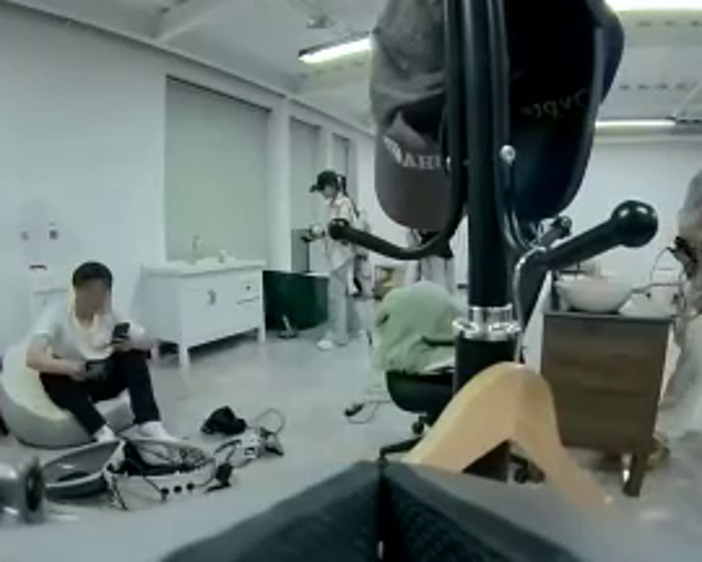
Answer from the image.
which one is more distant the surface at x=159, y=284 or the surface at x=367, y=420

Looks like the surface at x=159, y=284.

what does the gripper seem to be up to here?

handling clothes at a coat rack

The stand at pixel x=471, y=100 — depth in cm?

It's 26 cm away.

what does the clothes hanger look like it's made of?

light-coloured wood

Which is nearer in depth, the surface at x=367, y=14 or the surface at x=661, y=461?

It looks like the surface at x=661, y=461 is nearer.

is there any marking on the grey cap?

yes, it has pale lettering near the brim.

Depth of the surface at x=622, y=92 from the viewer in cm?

About 381 cm from the camera.

